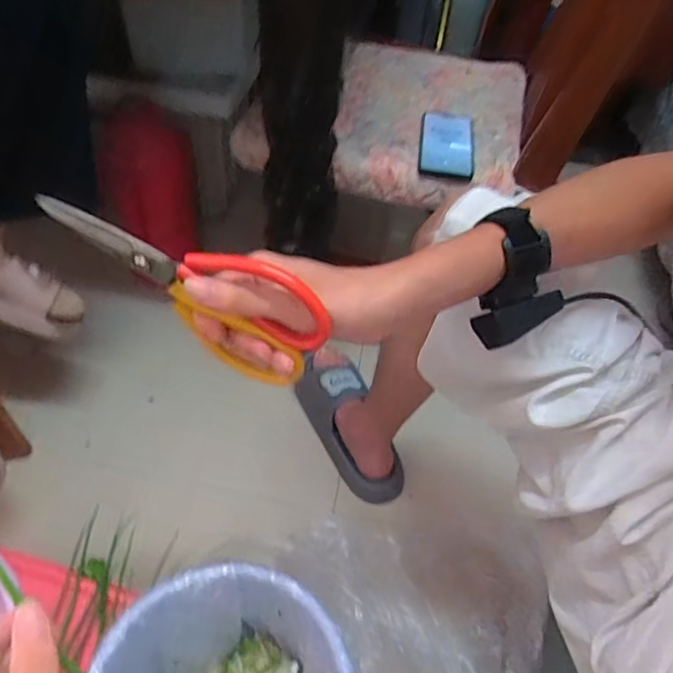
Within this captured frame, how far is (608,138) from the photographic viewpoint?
142.7 cm

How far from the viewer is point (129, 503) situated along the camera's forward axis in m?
0.874

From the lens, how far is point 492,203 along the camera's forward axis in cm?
51.2

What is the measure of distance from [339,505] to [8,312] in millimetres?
600

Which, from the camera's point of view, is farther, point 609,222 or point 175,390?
point 175,390

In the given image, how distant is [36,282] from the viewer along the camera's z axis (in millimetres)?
814

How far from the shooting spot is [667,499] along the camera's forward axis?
45.4 centimetres

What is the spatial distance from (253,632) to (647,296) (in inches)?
39.23

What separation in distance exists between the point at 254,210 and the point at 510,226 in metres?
1.107

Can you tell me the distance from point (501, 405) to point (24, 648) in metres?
0.414

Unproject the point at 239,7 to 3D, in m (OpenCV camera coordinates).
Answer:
(-0.165, -0.558, 0.933)

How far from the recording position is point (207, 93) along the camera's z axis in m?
1.136

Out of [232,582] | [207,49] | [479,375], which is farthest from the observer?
[207,49]

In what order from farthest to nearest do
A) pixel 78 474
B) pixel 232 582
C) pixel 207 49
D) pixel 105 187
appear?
pixel 105 187 > pixel 207 49 > pixel 78 474 > pixel 232 582

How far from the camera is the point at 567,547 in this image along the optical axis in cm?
52.0

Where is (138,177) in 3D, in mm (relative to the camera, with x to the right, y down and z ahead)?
(-427, -342, 1169)

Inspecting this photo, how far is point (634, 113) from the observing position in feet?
4.533

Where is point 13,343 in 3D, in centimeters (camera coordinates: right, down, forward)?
(-65.7, 1.4, 109.0)

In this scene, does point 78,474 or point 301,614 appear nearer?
point 301,614

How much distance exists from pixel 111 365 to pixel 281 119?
64.6 cm

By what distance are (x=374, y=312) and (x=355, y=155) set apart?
50.1 centimetres

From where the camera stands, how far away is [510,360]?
19.63 inches
